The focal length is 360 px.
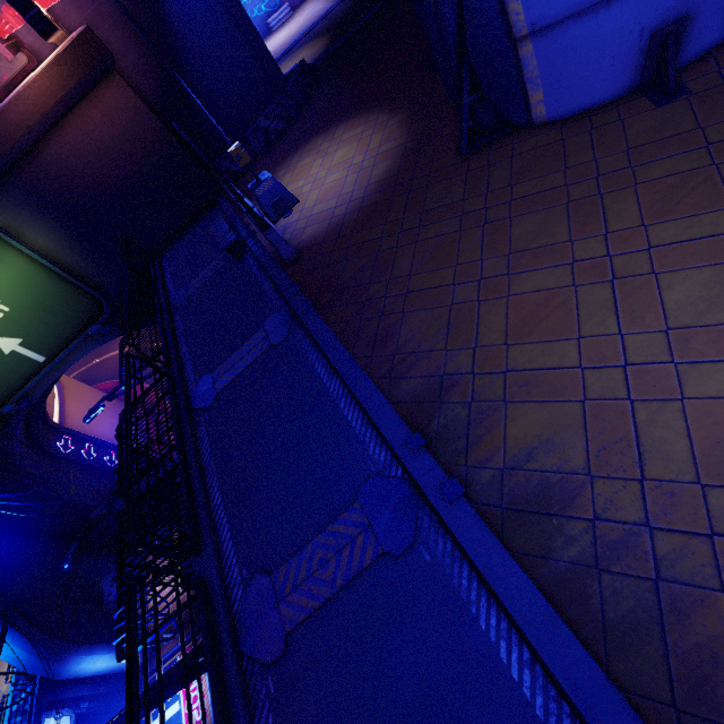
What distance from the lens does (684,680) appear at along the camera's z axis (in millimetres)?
2881

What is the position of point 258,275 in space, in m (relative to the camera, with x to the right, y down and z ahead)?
(-2.88, -2.40, 10.05)

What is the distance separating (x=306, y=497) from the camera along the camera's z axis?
5613mm

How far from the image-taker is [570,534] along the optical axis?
3.70 metres

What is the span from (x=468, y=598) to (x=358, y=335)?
433cm

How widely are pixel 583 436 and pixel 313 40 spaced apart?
2676 centimetres

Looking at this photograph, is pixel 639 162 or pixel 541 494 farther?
pixel 639 162

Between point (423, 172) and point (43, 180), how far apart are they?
13126 millimetres

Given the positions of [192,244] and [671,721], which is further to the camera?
[192,244]

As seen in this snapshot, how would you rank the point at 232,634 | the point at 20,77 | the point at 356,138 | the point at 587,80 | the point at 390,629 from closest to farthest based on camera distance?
1. the point at 390,629
2. the point at 232,634
3. the point at 587,80
4. the point at 356,138
5. the point at 20,77

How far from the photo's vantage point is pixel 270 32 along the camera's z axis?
102ft

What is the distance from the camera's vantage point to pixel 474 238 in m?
6.54

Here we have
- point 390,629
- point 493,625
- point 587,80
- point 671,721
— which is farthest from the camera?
point 587,80

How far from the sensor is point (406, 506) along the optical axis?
475 cm

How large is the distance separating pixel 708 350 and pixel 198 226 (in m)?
15.9

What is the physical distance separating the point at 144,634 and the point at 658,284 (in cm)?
758

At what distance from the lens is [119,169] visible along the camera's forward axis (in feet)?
43.2

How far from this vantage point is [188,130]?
52.0ft

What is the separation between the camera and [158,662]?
4.21 metres

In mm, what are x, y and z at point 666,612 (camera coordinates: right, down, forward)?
(2620, 2154, 3111)

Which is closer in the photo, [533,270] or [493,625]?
[493,625]

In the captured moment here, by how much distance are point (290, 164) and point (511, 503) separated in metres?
13.0

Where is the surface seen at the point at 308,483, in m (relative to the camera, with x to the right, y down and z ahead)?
(-0.85, 1.92, 5.72)
